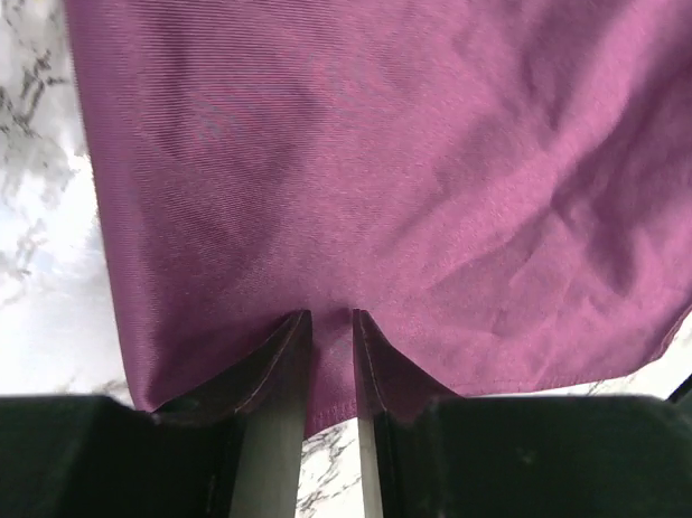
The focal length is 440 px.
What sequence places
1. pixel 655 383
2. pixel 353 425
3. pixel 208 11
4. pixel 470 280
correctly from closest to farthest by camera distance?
pixel 208 11 < pixel 470 280 < pixel 353 425 < pixel 655 383

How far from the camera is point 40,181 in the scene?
11.2 centimetres

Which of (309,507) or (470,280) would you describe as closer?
(470,280)

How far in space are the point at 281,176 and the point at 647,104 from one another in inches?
5.26

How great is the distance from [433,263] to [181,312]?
8.7cm

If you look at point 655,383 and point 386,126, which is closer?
point 386,126

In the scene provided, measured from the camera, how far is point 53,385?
139 mm

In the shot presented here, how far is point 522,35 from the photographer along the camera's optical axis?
5.20 inches

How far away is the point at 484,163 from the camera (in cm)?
14.8

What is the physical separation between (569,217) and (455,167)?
5.8cm

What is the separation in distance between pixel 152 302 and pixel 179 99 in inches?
2.36

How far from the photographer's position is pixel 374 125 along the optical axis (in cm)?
13.2

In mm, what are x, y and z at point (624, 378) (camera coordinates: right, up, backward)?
(151, -65, -235)

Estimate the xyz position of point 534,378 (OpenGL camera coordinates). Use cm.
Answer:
(8.9, -5.6, -20.5)

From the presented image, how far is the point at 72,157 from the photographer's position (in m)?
0.11

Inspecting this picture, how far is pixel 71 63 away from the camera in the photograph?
10.2 cm

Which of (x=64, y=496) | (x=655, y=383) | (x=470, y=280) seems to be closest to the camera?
(x=64, y=496)

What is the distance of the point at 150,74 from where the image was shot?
10.7cm

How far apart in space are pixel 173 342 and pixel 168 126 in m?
0.07

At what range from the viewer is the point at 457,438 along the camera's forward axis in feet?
0.10

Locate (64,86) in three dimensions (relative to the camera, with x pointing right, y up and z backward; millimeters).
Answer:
(-67, 41, -104)

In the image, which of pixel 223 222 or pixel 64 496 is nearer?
pixel 64 496

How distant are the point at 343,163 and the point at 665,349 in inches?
8.15
